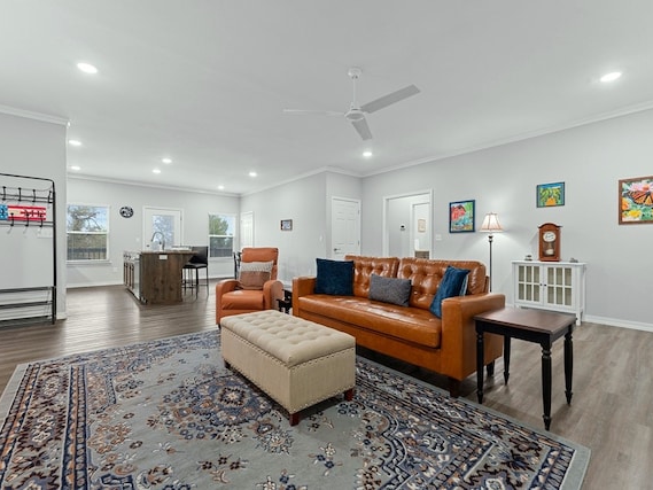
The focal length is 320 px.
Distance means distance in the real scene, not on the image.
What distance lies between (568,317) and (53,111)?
5.99 m

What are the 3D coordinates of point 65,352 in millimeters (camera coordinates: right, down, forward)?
(-2533, 1050, 3062)

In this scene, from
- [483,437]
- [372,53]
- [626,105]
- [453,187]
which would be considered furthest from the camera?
[453,187]

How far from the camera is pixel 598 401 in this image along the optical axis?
217 cm

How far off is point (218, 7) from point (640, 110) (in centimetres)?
491

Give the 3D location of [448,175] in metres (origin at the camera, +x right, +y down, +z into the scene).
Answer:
(2.26, -1.30, 5.86)

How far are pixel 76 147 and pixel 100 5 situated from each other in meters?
4.42

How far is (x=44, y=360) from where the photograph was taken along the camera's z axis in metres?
2.84

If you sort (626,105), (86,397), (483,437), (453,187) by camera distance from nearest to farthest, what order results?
(483,437)
(86,397)
(626,105)
(453,187)

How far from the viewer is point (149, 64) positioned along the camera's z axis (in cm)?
300

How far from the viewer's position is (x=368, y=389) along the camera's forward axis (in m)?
2.32

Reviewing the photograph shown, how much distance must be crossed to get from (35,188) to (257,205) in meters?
5.56

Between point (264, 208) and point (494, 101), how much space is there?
6.57 m

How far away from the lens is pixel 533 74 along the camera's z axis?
3.17 meters

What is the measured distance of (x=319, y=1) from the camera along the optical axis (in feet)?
7.33

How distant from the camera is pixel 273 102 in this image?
3.84m

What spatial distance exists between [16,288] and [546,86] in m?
6.81

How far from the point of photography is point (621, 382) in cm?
245

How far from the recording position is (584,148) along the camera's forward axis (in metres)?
4.31

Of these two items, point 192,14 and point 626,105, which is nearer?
point 192,14

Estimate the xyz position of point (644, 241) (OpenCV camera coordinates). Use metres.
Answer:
(3.91, -0.04, 3.88)

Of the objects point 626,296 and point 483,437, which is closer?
point 483,437

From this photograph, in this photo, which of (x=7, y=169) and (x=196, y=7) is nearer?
(x=196, y=7)
